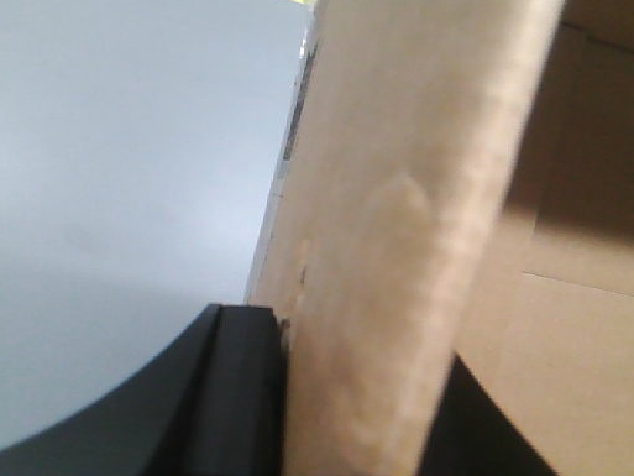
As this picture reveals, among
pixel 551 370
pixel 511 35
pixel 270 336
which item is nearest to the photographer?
pixel 511 35

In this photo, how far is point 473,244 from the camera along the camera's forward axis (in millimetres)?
63

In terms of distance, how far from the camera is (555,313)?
1.106ft

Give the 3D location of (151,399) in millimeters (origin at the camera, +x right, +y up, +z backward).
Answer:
(-21, -21, -80)

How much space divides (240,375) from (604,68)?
32.8 cm

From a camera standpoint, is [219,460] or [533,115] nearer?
[219,460]

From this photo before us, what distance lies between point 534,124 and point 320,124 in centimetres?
24.1

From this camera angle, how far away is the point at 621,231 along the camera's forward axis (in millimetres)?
346

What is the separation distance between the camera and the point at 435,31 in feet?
0.248

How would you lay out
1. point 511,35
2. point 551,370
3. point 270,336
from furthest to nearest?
point 551,370, point 270,336, point 511,35

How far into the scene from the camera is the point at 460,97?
0.066 m

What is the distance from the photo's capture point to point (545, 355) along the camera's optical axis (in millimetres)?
335

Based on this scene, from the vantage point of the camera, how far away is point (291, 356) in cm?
9.6

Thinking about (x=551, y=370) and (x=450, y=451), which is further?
(x=551, y=370)

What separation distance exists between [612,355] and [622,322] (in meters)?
0.019

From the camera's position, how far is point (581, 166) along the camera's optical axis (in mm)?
346

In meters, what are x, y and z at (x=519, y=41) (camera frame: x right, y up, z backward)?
(0.021, 0.020, -0.063)

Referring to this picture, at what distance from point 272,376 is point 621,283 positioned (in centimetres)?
31.0

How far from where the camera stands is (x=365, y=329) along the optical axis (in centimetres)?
7.1

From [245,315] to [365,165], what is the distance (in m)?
0.039

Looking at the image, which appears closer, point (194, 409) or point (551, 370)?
point (194, 409)

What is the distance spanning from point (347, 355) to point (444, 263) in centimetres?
1.7

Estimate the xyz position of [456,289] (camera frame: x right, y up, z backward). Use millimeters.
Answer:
(14, -5, -64)
